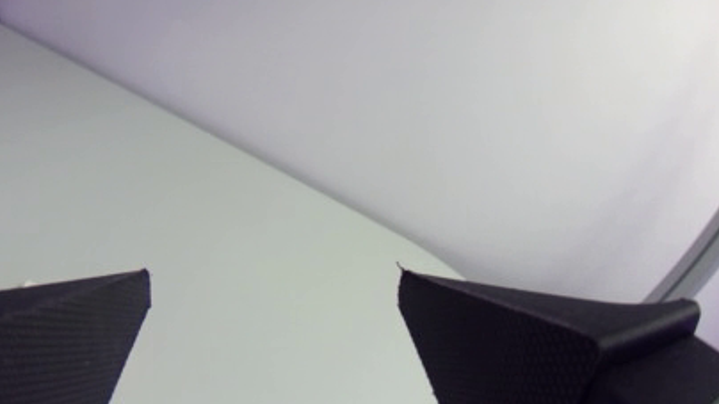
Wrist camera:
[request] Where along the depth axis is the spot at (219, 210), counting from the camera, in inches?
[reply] 22.9 inches
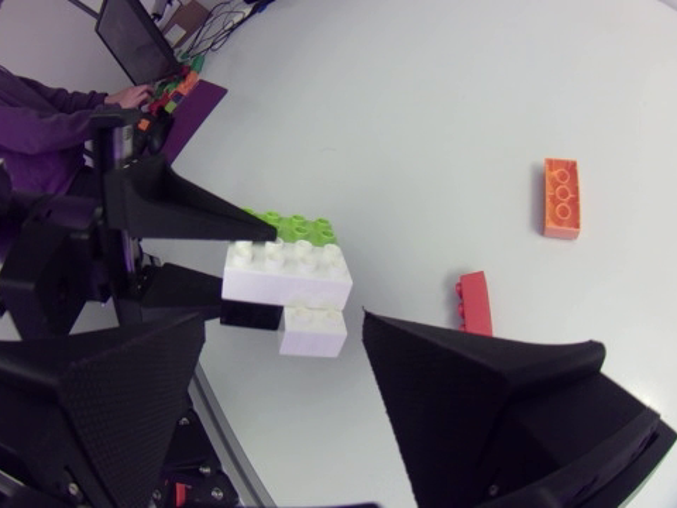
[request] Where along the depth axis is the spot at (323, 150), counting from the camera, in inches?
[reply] 15.2 inches
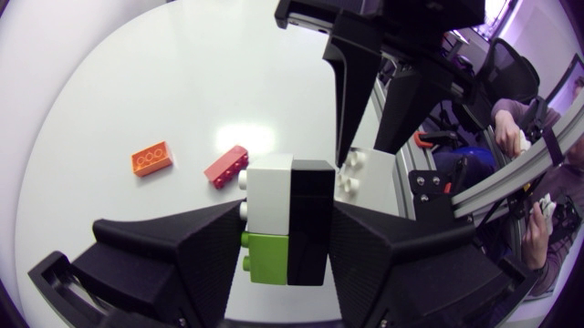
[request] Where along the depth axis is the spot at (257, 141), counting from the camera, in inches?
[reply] 12.5 inches
